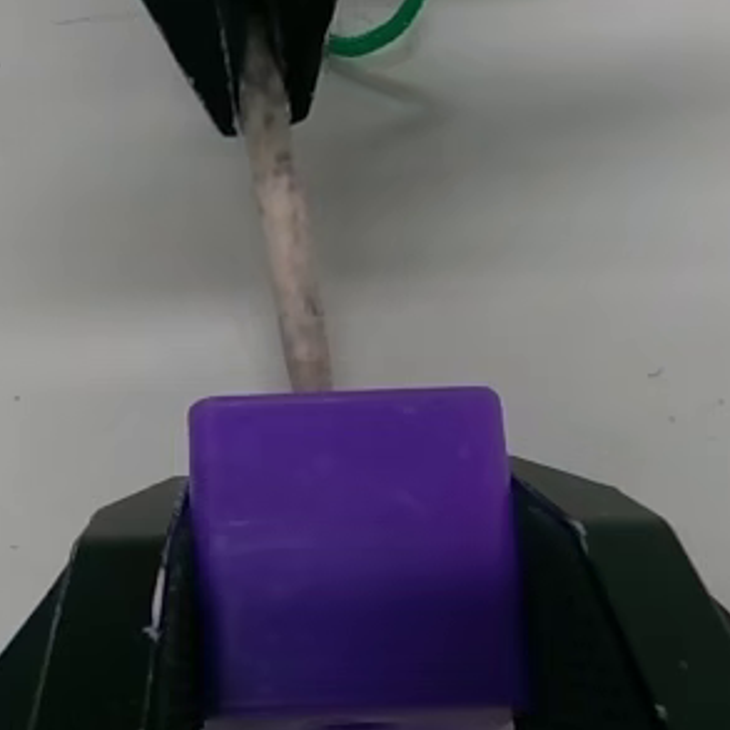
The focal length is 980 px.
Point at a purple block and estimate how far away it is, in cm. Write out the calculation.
Position in the image: (352, 511)
Endpoints: (200, 580), (513, 559)
Apparent size = √((513 - 200)² + (580 - 559)²) = 314 px
Actual size ≈ 2.6 cm
Distance from the camera = focal length × actual size / apparent size = 980 × 2.6 / 314 = 8.1 cm
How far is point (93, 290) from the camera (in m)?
0.119
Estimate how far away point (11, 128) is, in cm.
13.0
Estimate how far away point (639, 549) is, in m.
0.072
